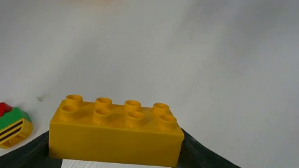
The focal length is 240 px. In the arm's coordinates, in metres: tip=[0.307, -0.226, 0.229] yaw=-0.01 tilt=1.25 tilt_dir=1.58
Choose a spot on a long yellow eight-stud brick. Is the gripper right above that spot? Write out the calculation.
Long yellow eight-stud brick: at (116, 133)
Where the gripper would land: (114, 133)
Error right in the picture ≈ 0.005 m
Error up in the picture ≈ -0.011 m
Picture right, in the arm's axes = (cos(yaw), sin(yaw)) = (cos(-0.01), sin(-0.01)) = (1.000, -0.010)
Picture up, in the arm's axes = (-sin(yaw), cos(yaw)) = (0.010, 1.000)
Move = error right × picture right + error up × picture up = 0.005 × (1.000, -0.010) + (-0.011) × (0.010, 1.000) = (0.005, -0.011) m
Target = tip + move = (0.307, -0.226) + (0.005, -0.011) = (0.312, -0.237) m
Distance to move = √(0.005² + (-0.011)²) = 0.012 m
Lined up (within 0.02 m)? 0.012 < 0.02, so yes
